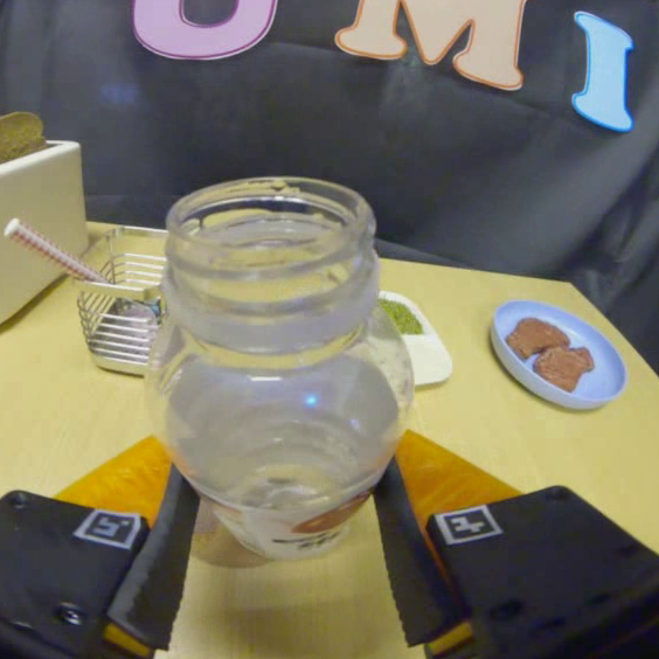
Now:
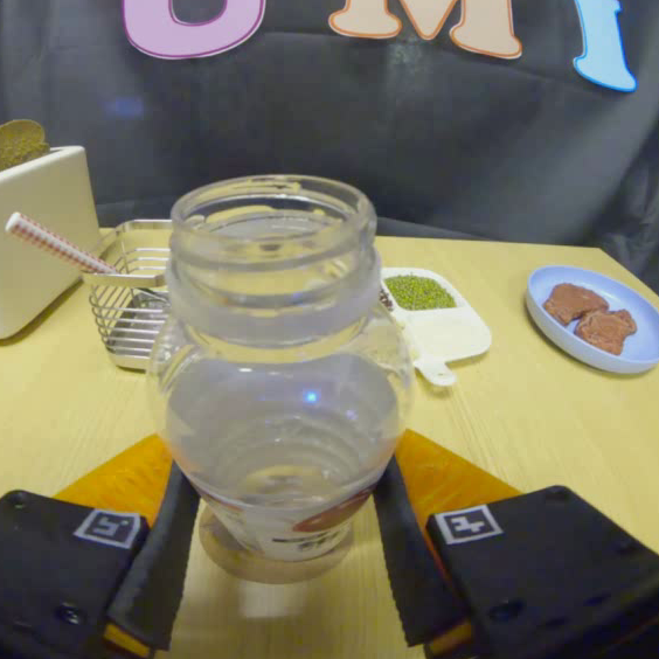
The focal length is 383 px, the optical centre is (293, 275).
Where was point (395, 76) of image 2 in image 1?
[392, 98]
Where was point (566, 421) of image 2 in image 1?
[514, 449]
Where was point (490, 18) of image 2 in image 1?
[496, 47]
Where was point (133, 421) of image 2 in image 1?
[112, 422]
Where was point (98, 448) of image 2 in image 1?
[77, 445]
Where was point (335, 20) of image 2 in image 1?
[342, 37]
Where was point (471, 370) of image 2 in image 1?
[430, 396]
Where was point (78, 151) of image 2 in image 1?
[75, 147]
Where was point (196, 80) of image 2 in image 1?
[197, 83]
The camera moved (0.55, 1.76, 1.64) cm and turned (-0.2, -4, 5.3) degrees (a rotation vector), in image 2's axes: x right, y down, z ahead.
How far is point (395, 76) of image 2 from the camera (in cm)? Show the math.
In image 1: (392, 98)
Lens distortion: too large to triangulate
Depth ≈ 51.5 cm
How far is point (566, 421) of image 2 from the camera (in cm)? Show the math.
In image 1: (514, 449)
Lens distortion: too large to triangulate
Depth ≈ 21.8 cm
